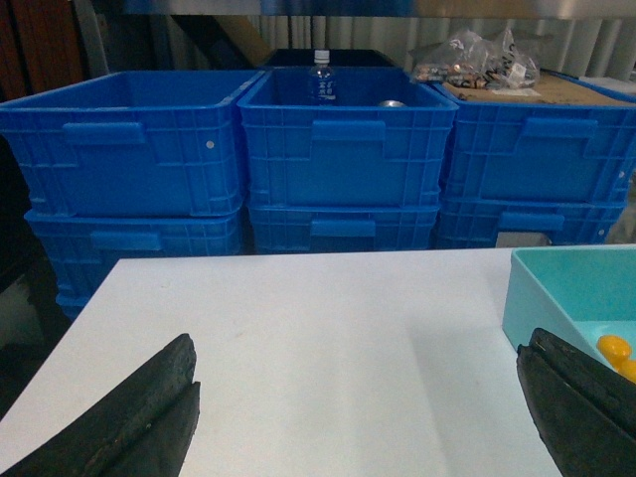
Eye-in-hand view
**How far does the camera sit from the point at column 109, row 71? No need to be exact.**
That's 85 cm.

**Range to the table at pixel column 298, row 347? No need to be exact.**
I'd say 45 cm.

**What is the depth value of the point at column 383, row 380? No need to be exact.**
Close to 41 cm.

**At what distance from the camera does the point at column 101, row 256 appear? No need to be exact.**
About 62 cm from the camera.

**I want to know how far the point at column 562, row 420 is from the camera. No need to be exact.**
About 9 cm.

